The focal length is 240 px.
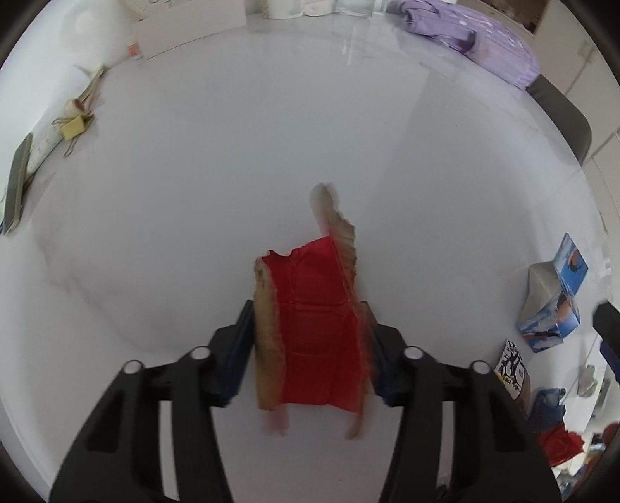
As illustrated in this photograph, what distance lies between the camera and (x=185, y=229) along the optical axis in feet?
0.452

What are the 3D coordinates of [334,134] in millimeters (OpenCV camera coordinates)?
(22, -89, 165)

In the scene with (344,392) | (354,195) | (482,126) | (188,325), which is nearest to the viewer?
(344,392)

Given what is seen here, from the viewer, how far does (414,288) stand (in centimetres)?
12.9

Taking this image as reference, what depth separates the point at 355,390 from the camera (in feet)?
0.293

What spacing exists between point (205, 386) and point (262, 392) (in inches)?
1.32

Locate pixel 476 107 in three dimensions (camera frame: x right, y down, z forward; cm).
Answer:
(21.6, -18.4, 20.1)

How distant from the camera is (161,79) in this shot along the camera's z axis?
8.07 inches

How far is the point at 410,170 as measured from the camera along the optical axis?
157 millimetres

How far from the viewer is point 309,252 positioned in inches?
4.22

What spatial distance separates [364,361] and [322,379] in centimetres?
2.6

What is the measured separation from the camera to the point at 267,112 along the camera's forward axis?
0.568 ft

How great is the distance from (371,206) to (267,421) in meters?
0.143

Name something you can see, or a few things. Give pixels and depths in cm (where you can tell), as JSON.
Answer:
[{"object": "white round table", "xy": [193, 193], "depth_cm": 14.6}, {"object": "phone", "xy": [15, 185]}]

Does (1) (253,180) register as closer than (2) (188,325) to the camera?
No

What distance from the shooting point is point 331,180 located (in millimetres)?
151

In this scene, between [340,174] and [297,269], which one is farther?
[340,174]

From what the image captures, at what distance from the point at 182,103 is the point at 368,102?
18.1 centimetres
